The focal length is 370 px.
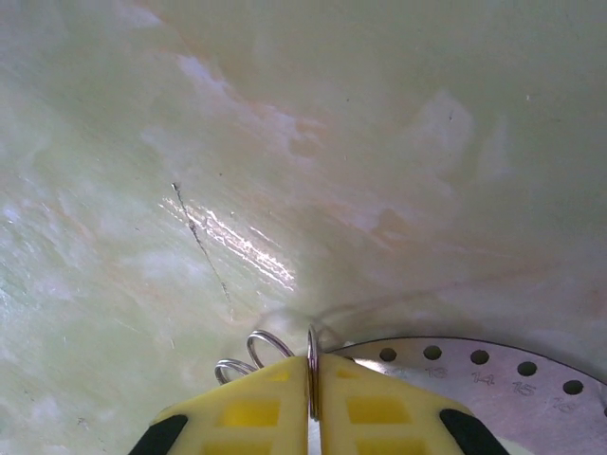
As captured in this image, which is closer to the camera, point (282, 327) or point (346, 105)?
point (346, 105)

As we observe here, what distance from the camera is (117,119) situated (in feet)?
0.330

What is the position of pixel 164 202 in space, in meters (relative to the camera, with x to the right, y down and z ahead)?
(-0.040, -0.007, 0.105)

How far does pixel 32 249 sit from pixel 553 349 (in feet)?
0.518

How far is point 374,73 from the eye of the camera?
0.082 m

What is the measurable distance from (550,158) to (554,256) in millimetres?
23

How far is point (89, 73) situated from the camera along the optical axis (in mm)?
98

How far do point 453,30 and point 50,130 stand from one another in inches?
4.34

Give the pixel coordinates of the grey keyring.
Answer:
(313, 373)

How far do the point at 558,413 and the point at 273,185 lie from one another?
94 mm

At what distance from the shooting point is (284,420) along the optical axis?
2.47 inches

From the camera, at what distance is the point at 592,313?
3.42 inches

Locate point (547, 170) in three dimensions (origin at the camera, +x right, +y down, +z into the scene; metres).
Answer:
(0.053, -0.013, 0.080)

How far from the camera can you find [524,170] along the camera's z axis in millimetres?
81

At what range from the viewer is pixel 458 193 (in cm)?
8.6

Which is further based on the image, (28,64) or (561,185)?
(28,64)

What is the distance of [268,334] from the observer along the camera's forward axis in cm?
11.0
